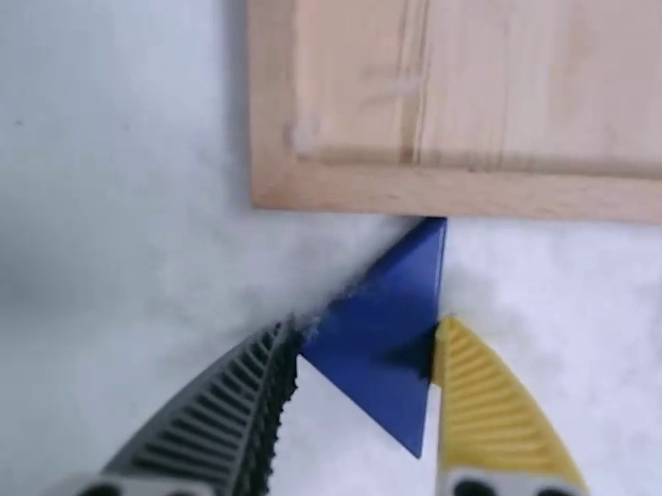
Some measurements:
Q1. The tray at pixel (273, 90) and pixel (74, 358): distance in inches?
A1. 3.6

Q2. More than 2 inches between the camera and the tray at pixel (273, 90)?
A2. yes

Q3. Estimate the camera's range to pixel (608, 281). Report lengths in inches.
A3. 4.6

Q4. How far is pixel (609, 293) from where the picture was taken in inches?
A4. 4.6

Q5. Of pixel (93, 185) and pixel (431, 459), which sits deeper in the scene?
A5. pixel (431, 459)

